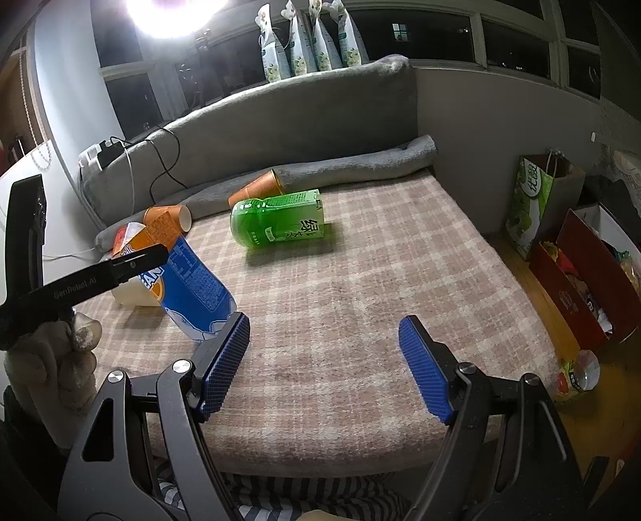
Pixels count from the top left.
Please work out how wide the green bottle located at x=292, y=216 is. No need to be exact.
6cm wide.

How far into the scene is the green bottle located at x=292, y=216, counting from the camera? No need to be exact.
Close to 30cm.

